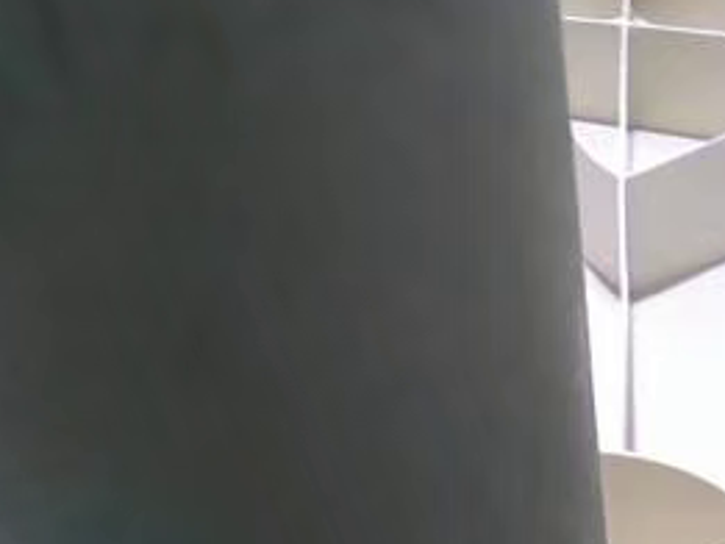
distance camera to pixel x=576, y=417 ... 6.8 cm.
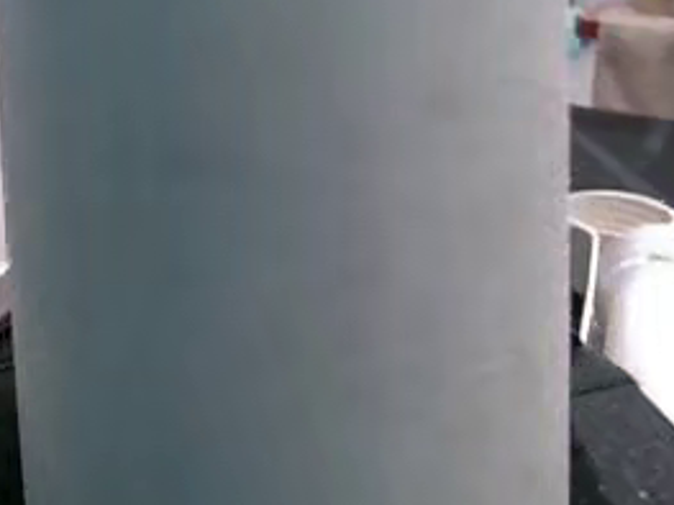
distance camera to the leg at x=272, y=144 ... 5.7 cm.
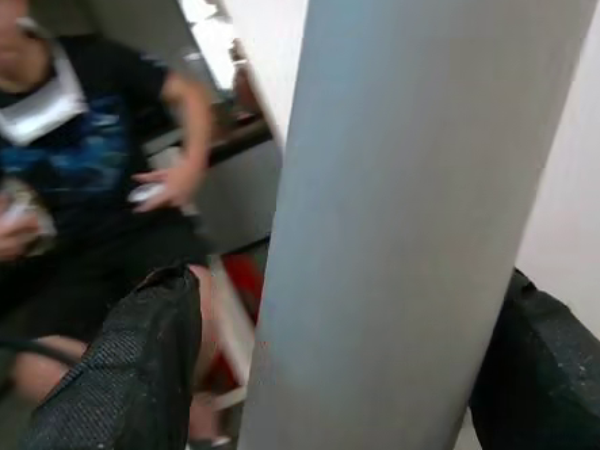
distance camera to pixel x=179, y=407 ... 8.6 cm.
